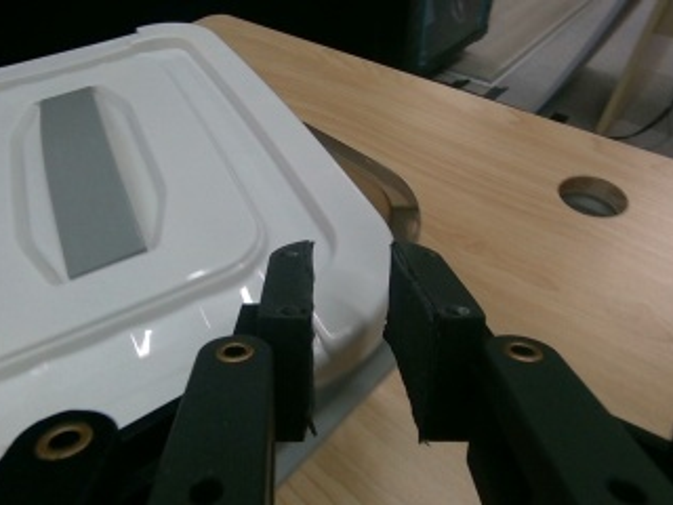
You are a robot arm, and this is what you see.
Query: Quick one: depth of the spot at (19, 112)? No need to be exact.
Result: 213 mm
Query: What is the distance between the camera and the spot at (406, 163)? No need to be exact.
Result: 398 mm
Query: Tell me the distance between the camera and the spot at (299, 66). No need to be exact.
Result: 529 mm
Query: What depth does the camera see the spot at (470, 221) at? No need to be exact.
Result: 347 mm
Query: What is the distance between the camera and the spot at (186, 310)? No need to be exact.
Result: 121 mm
